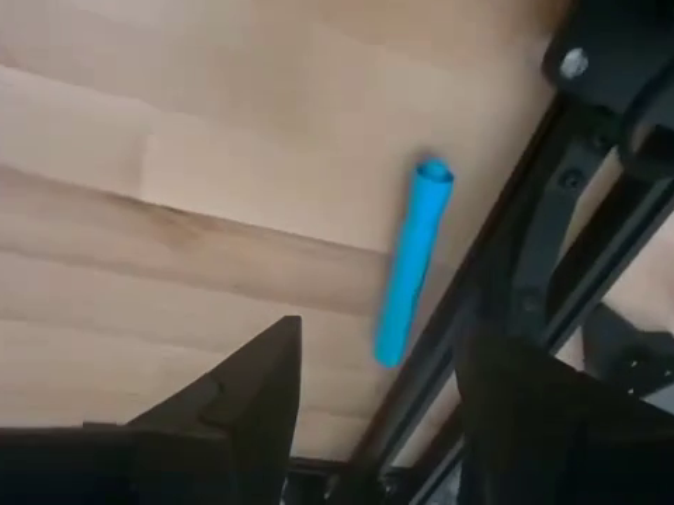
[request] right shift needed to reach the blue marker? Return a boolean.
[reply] True
